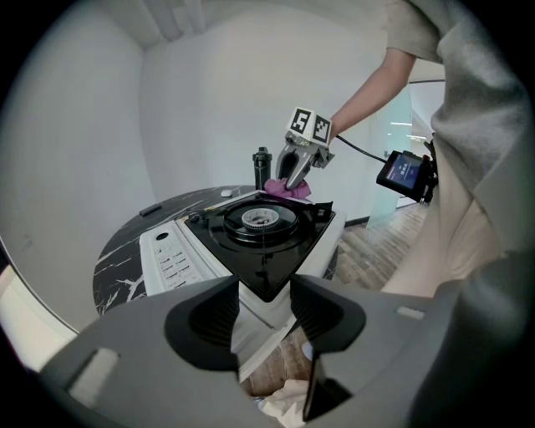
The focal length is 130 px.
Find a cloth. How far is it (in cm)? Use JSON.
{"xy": [276, 187], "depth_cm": 32.4}
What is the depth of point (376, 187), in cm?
146.7
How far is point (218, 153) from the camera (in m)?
0.903
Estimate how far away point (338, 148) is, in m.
1.106
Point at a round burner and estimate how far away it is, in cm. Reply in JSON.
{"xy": [259, 217], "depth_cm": 24.3}
